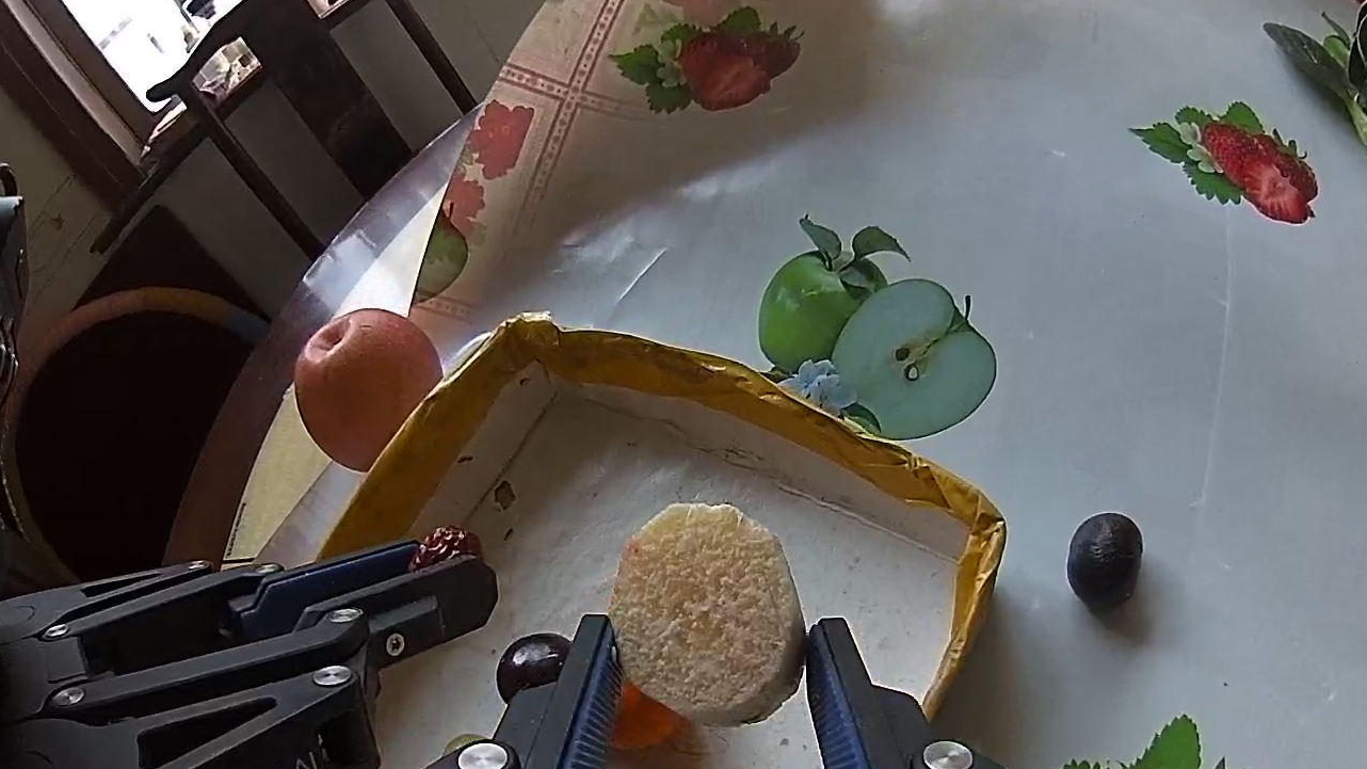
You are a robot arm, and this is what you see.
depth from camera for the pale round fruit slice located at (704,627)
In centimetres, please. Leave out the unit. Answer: 11.1
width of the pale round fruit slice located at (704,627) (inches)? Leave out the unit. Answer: 1.3
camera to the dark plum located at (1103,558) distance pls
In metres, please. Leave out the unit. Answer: 0.157
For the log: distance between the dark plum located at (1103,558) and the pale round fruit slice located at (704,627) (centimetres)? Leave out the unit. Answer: 11.8
